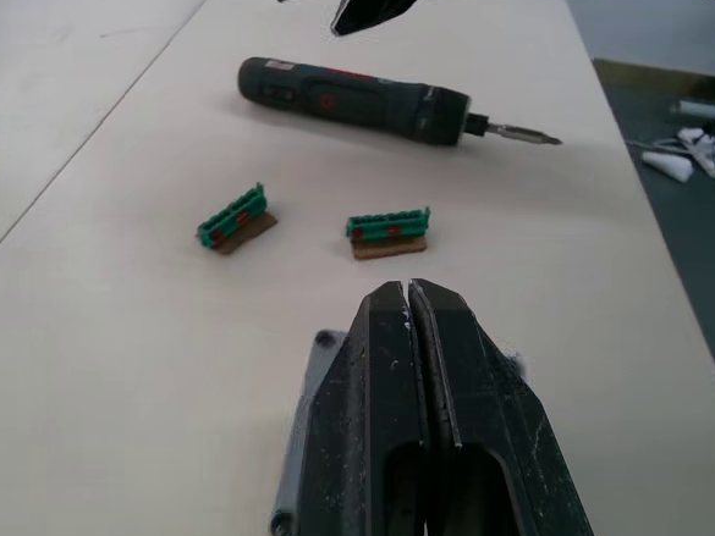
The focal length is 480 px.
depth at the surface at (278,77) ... 0.315m
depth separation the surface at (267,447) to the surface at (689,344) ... 0.044m
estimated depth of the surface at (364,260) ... 0.255m
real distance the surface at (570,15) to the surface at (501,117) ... 0.228m
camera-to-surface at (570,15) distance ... 0.477m
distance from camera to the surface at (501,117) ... 0.347m
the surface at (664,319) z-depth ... 0.236m
